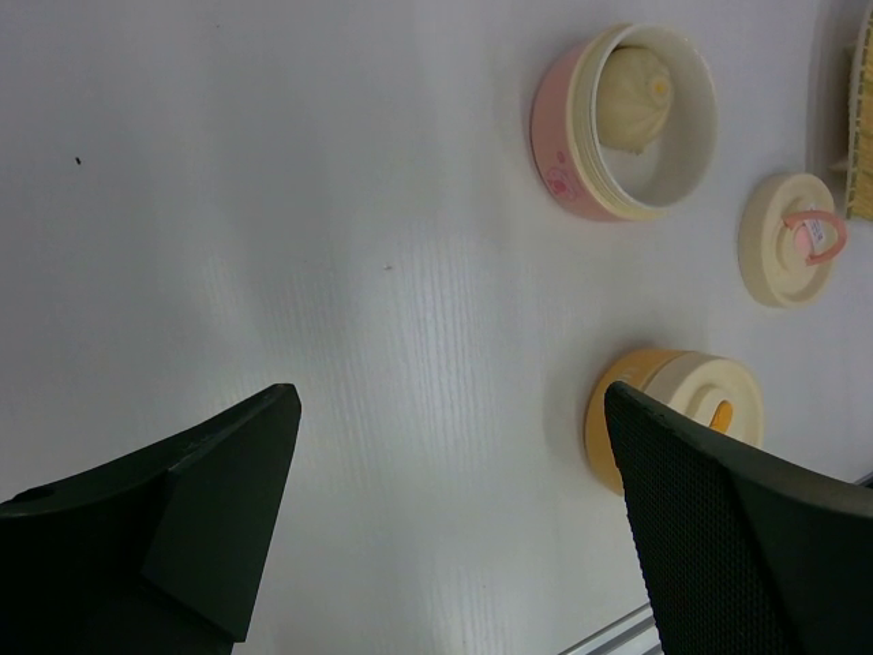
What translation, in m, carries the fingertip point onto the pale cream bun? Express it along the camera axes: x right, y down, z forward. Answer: (0.114, -0.157, 0.161)
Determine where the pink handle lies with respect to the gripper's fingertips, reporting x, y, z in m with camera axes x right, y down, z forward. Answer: (0.321, -0.111, 0.293)
